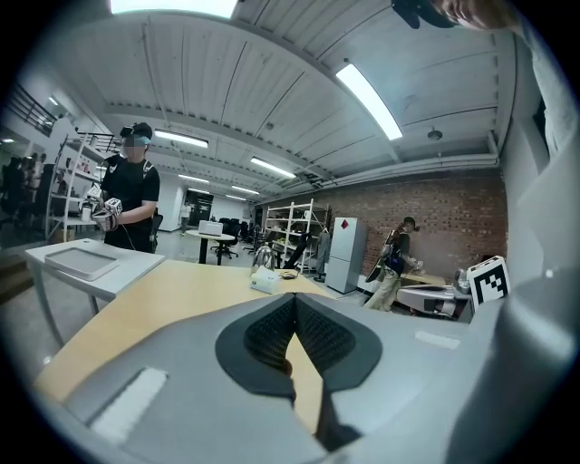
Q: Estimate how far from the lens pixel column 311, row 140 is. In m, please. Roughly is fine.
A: 2.4 metres
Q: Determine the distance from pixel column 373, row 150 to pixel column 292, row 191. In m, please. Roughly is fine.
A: 3.3 metres
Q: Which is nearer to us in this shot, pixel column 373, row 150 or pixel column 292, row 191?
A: pixel column 373, row 150
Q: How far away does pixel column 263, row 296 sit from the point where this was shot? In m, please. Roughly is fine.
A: 0.6 metres
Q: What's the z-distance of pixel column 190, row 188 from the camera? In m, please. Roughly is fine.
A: 4.7 metres
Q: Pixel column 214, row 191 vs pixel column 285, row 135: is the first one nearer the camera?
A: nope
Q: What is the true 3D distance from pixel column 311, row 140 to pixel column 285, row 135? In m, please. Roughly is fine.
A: 0.5 metres
